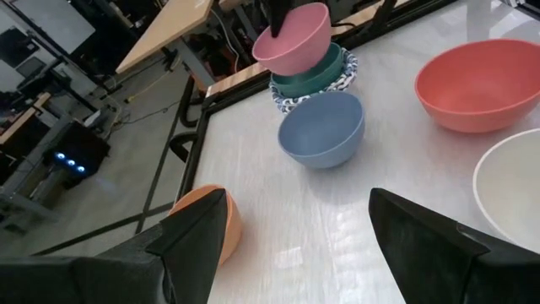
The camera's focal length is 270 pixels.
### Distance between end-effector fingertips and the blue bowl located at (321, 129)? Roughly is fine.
0.41m in a straight line.

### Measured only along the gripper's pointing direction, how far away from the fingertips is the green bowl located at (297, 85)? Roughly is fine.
0.43m in the pointing direction.

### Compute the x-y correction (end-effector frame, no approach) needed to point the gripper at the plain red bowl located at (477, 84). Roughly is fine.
0.30m right and 0.02m up, roughly.

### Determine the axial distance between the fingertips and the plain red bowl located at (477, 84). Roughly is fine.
The plain red bowl located at (477, 84) is 0.33m ahead.

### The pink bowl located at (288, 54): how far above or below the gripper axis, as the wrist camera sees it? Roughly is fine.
That's 0.06m up, gripper frame.

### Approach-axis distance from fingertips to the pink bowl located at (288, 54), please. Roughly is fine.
Something like 0.39m.

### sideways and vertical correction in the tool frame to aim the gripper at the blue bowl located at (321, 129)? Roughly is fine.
In the end effector's frame, pointing the fingers straight at the blue bowl located at (321, 129) calls for a shift of 0.08m right and 0.07m down.

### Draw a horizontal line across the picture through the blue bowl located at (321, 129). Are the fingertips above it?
Nope.

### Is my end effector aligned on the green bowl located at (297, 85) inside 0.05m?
yep

